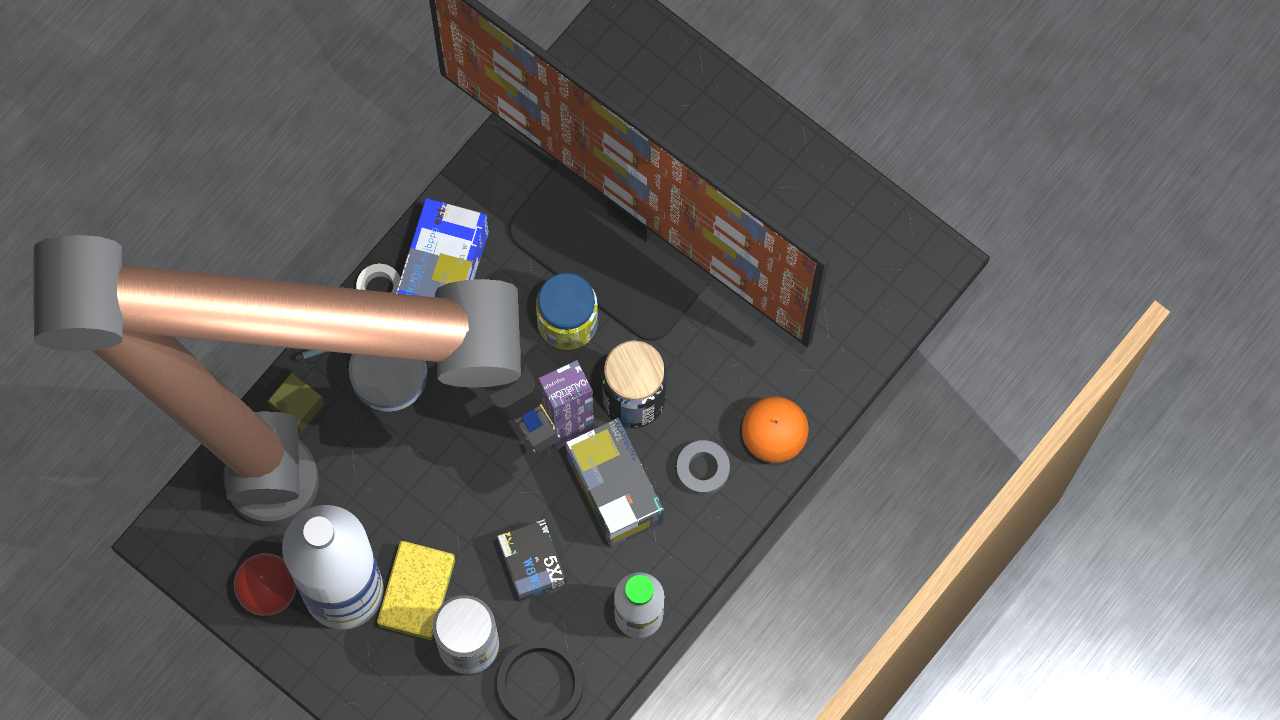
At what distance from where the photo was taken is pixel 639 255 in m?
3.763

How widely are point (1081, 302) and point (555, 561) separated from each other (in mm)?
1149

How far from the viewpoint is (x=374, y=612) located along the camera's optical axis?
366.1 cm

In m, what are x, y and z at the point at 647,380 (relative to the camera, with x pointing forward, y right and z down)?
(3.603, 0.008, 0.022)

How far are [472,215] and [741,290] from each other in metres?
0.318

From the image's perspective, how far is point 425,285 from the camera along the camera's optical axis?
3.690 m

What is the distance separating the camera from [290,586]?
3628mm

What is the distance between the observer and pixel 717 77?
382.8cm

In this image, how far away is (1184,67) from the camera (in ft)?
15.105

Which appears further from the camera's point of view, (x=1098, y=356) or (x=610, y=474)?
(x=1098, y=356)

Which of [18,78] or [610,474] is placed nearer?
[610,474]

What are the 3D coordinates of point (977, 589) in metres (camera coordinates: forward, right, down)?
(4.138, 0.415, 0.282)

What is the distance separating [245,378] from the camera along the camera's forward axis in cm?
448.5

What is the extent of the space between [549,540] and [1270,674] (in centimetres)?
120.1

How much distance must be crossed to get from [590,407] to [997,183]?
3.722 feet

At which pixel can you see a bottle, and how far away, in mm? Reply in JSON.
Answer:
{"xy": [639, 605], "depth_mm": 3543}

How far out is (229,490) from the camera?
3567 millimetres
